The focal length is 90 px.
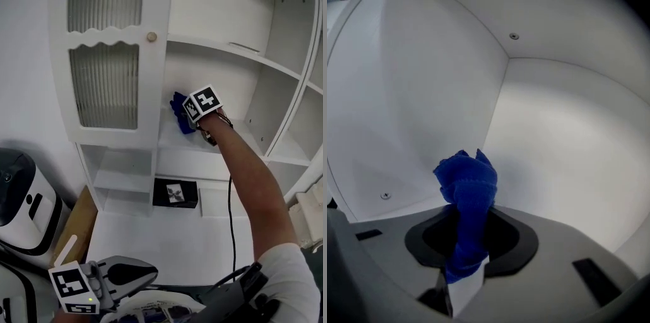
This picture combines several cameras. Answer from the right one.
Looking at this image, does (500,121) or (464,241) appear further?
(500,121)

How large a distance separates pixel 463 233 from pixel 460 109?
0.152 m

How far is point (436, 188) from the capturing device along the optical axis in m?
0.154

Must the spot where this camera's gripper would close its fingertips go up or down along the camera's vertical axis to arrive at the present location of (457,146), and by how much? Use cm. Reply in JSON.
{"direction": "up", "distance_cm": 7.4}

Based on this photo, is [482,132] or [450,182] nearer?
[450,182]

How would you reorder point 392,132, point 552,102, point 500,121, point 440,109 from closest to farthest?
point 392,132
point 440,109
point 552,102
point 500,121

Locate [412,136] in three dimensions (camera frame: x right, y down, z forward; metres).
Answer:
(-0.084, -0.028, 0.084)

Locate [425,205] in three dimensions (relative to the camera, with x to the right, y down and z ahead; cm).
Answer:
(-10.4, 7.8, 13.2)

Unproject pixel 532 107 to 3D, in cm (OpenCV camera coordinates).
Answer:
(7.7, -8.9, 14.5)

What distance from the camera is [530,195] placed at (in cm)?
17.0

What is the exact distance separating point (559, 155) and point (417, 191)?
22.8 centimetres

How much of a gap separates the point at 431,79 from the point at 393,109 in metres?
0.051

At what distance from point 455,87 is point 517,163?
0.156m

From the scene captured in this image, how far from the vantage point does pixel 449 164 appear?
0.089 m

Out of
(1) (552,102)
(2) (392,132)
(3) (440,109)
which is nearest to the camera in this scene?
(2) (392,132)

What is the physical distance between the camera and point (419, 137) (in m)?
0.093

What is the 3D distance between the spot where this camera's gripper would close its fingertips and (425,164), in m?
0.078

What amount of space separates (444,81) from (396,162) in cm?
11.0

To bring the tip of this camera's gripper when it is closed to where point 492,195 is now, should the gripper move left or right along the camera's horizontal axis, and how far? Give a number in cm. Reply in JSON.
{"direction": "right", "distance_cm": 2.9}

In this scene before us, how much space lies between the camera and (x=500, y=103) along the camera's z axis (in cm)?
17.2

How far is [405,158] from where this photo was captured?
86mm

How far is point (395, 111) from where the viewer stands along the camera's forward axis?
0.058m

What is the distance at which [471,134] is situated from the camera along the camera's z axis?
0.540 feet

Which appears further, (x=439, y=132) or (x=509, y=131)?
(x=509, y=131)

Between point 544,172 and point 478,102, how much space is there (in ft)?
0.521

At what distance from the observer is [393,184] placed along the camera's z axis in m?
0.084

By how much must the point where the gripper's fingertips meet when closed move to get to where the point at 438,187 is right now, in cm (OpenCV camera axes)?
(-6.5, -0.2, 5.0)
